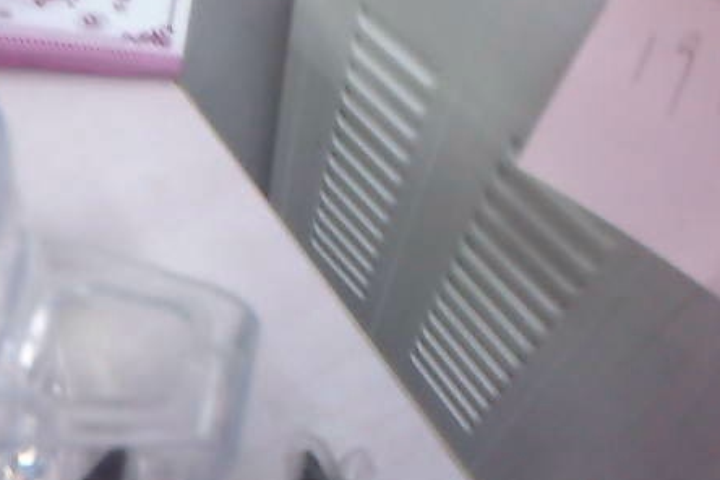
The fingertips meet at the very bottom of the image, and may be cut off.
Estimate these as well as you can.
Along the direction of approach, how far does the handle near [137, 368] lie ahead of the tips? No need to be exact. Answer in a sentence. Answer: Counting only the direction the gripper points, the handle near [137, 368] is ahead of the jaw tips by 6 centimetres.
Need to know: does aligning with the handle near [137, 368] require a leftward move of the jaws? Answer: yes
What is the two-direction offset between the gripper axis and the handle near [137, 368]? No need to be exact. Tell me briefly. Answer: Go 2 centimetres left and 4 centimetres down.
